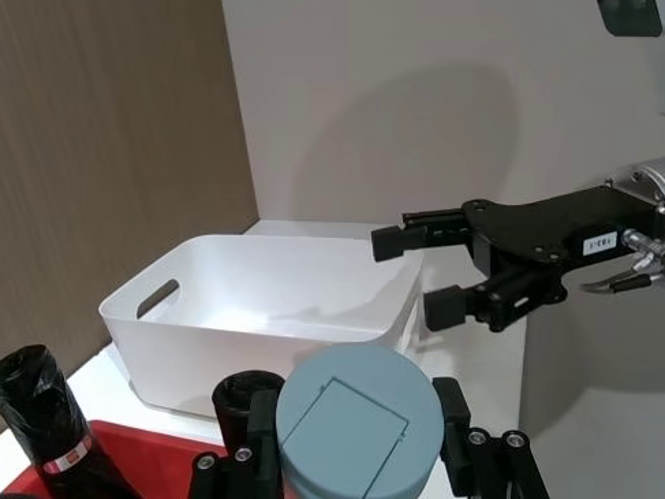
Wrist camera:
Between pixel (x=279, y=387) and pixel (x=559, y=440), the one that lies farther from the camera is pixel (x=559, y=440).
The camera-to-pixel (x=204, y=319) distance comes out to 27 inches.
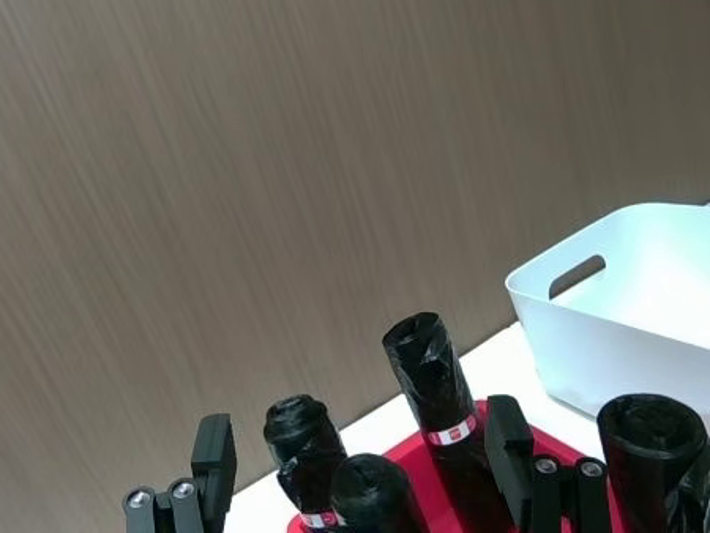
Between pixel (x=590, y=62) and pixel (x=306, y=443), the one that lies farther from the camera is pixel (x=590, y=62).
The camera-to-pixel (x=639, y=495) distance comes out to 11 inches.
